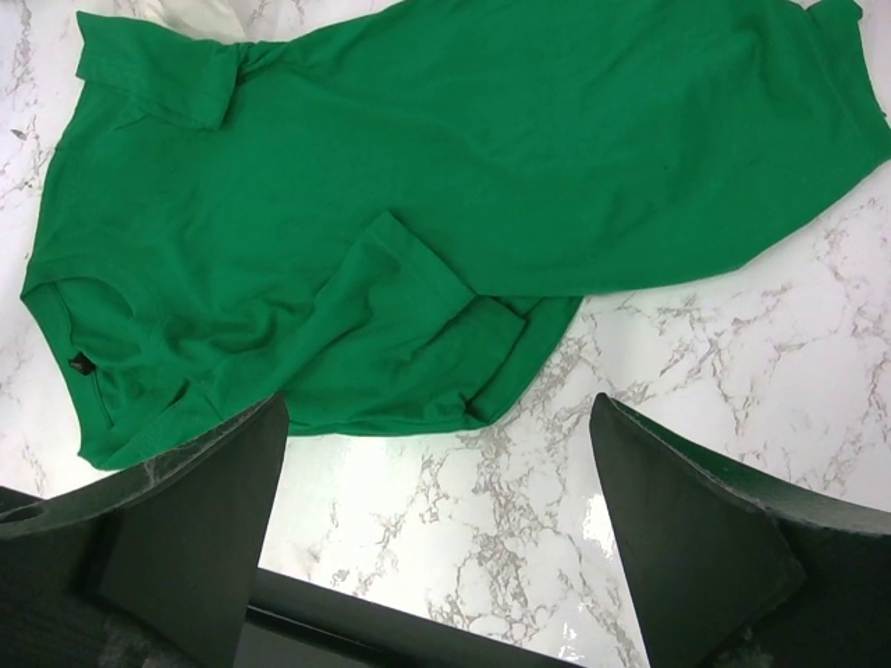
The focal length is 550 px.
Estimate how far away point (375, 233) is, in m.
0.36
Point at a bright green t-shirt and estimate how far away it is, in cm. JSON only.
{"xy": [357, 219], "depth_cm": 37.7}
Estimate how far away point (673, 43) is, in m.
0.35
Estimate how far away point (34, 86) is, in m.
0.47
